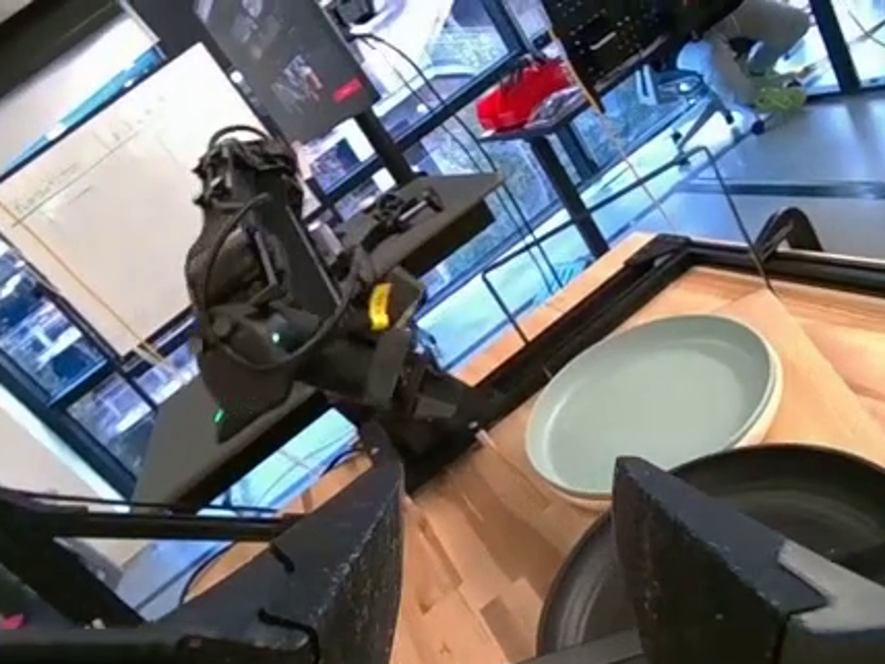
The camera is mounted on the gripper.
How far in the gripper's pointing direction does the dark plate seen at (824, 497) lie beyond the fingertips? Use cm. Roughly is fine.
20 cm

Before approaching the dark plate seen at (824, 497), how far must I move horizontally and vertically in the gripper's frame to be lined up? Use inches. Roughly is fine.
right 7 in, down 5 in

